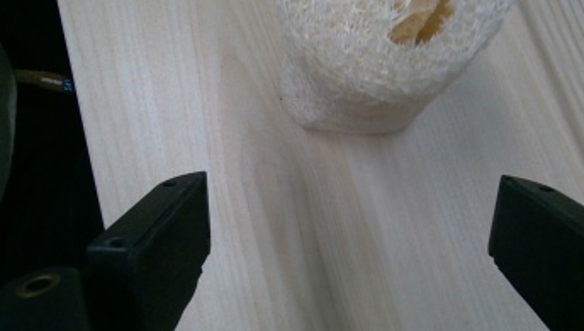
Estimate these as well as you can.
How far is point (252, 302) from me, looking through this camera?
15.1cm
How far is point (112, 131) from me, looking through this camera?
16.7cm
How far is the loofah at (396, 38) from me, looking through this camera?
8.6cm
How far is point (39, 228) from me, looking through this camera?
25.0cm
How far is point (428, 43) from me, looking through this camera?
8.5cm
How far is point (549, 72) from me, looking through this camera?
16.0cm
